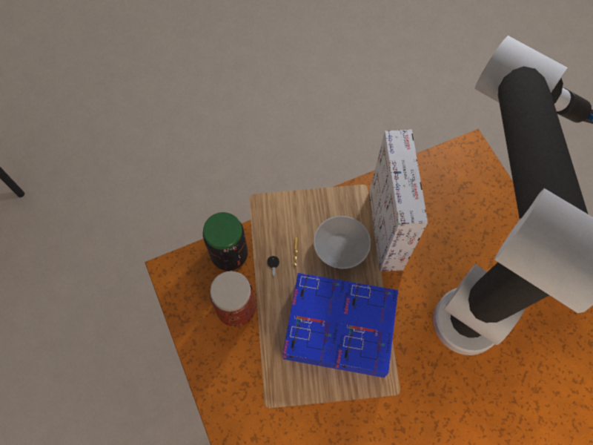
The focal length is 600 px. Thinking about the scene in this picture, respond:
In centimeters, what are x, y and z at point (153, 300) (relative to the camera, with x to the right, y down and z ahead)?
(-49.5, 26.7, 206.3)

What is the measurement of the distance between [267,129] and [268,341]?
1.232 metres

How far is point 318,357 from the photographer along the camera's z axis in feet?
3.925

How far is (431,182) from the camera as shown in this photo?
142.1 centimetres

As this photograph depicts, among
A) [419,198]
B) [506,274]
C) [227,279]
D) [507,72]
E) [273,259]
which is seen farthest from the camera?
[273,259]

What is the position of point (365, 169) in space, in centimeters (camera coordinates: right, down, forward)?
(26.0, -20.1, 226.6)

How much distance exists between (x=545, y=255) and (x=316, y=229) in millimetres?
716

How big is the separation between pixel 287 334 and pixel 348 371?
6.08 inches

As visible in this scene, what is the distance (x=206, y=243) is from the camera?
1.226 m

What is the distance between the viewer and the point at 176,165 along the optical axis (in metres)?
2.271

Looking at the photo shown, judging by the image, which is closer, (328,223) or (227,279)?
(227,279)

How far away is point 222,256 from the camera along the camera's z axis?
1.246 meters

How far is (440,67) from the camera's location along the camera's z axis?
96.58 inches

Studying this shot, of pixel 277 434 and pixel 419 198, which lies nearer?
pixel 419 198

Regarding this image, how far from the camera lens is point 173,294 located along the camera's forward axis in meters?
1.312

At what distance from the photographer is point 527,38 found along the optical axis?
8.244 ft

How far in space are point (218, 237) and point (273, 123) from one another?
121.2 cm

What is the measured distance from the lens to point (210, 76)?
7.986 feet

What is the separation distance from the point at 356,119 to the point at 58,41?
4.233 feet

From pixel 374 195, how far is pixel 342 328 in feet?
1.016

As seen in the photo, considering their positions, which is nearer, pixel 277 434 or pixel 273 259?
pixel 277 434

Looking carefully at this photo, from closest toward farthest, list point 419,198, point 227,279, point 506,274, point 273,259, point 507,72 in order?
1. point 506,274
2. point 507,72
3. point 419,198
4. point 227,279
5. point 273,259

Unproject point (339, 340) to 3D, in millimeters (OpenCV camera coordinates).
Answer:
(88, 239, 1210)
